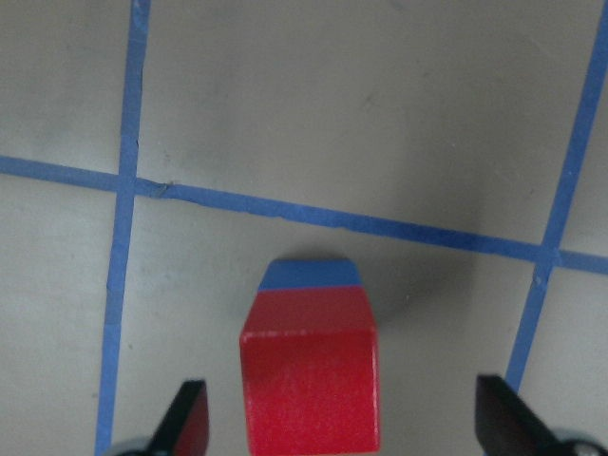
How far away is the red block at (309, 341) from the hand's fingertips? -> 0.8 inches
